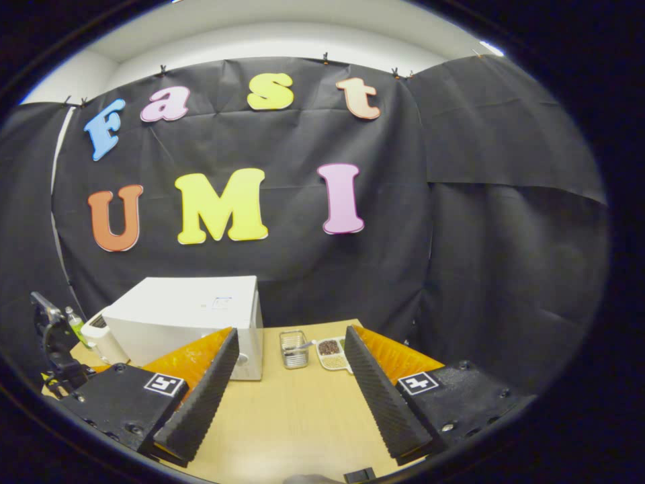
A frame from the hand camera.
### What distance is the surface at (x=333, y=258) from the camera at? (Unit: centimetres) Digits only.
87.0

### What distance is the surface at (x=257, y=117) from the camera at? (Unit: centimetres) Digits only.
69.2

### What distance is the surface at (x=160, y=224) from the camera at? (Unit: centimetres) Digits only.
64.3

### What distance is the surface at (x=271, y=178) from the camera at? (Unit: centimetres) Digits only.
76.6

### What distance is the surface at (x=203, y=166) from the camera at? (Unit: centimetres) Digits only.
68.2

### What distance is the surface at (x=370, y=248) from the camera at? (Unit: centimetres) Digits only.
89.8

